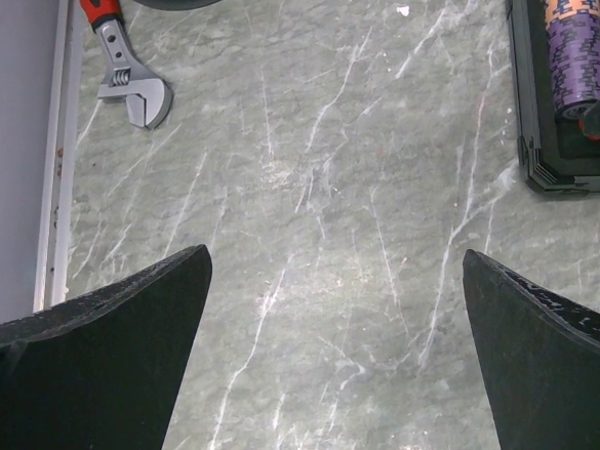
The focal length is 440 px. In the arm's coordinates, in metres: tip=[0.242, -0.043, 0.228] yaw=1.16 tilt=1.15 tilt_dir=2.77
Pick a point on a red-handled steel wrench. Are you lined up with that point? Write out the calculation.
Red-handled steel wrench: pixel (131, 83)
Going straight down, the gripper lands at: (368, 296)
Error right in the picture: about -0.220 m
Error up in the picture: about 0.193 m
Picture right, in the arm's axes = (cos(yaw), sin(yaw)) = (cos(1.16), sin(1.16)) = (0.399, 0.917)
Picture up, in the arm's axes = (-sin(yaw), cos(yaw)) = (-0.917, 0.399)
Move = error right * picture right + error up * picture up = -0.220 * (0.399, 0.917) + 0.193 * (-0.917, 0.399) = (-0.265, -0.125) m
New position = tip + move = (0.242, -0.043) + (-0.265, -0.125) = (-0.023, -0.168) m
Distance to move = sqrt((-0.265)^2 + (-0.125)^2) = 0.293 m
Lined up (within 0.02 m)? 0.293 >= 0.02, so no
